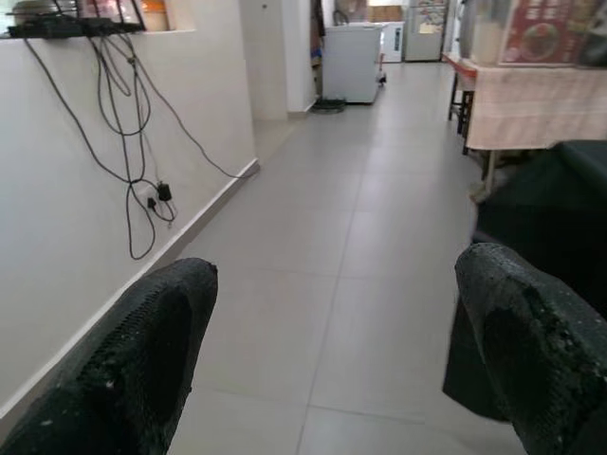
**Can you tell how far the surface at 317,439 is from the camera? (in millimeters) Just the number.**
841

**Do you think the surface at 519,361 or the surface at 32,391 is closer to the camera?**
surface at 519,361

**Distance of the surface at 389,433 from the lens? (in millimeters) Just the number.**
843

**What distance separates the surface at 508,379 from the camera? (in millimeters) Just the number.**
75

**If you measured from the camera, would the surface at 541,110 or the surface at 571,354 be closer?**
surface at 571,354

**Let me check the distance from the surface at 317,439 to the surface at 541,110. (in millimeters) Just the number.**
976

**The surface at 508,379 is how far from the surface at 32,391? (in millimeters) Just the number.**
1152

